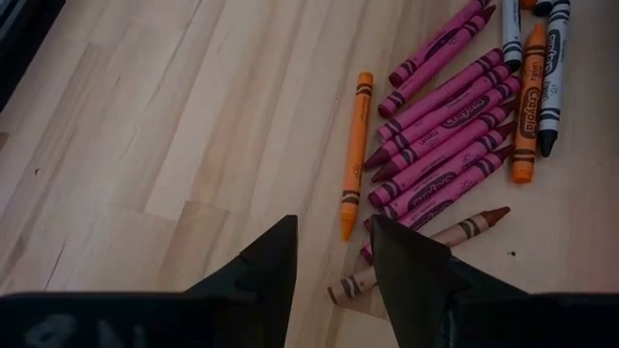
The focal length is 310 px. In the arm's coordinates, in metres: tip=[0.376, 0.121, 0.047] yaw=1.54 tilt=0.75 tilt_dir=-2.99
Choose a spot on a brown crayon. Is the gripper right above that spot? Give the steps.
Brown crayon: pixel (466, 229)
Where the gripper would land: (347, 251)
Offset right in the image ≈ 0.054 m
Offset up in the image ≈ 0.008 m
Image right, in the arm's axes = (cos(yaw), sin(yaw)) = (cos(1.54), sin(1.54)) = (0.031, 1.000)
Image up, in the arm's axes = (-sin(yaw), cos(yaw)) = (-1.000, 0.031)
Move = offset right * image right + offset up * image up = 0.054 * (0.031, 1.000) + 0.008 * (-1.000, 0.031) = (-0.006, 0.054) m
Goal = tip + move = (0.376, 0.121) + (-0.006, 0.054) = (0.370, 0.175) m
Length of the move = sqrt((-0.006)^2 + 0.054^2) = 0.054 m
Lined up (within 0.02 m)? 0.054 >= 0.02, so no
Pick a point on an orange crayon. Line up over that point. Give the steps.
Orange crayon: pixel (355, 154)
Where the gripper would land: (347, 251)
Offset right in the image ≈ 0.006 m
Offset up in the image ≈ 0.048 m
Image right, in the arm's axes = (cos(yaw), sin(yaw)) = (cos(1.54), sin(1.54)) = (0.031, 1.000)
Image up, in the arm's axes = (-sin(yaw), cos(yaw)) = (-1.000, 0.031)
Move = offset right * image right + offset up * image up = 0.006 * (0.031, 1.000) + 0.048 * (-1.000, 0.031) = (-0.048, 0.007) m
Goal = tip + move = (0.376, 0.121) + (-0.048, 0.007) = (0.328, 0.128) m
Length of the move = sqrt((-0.048)^2 + 0.007^2) = 0.049 m
Lined up already (within 0.02 m)? 0.049 >= 0.02, so no
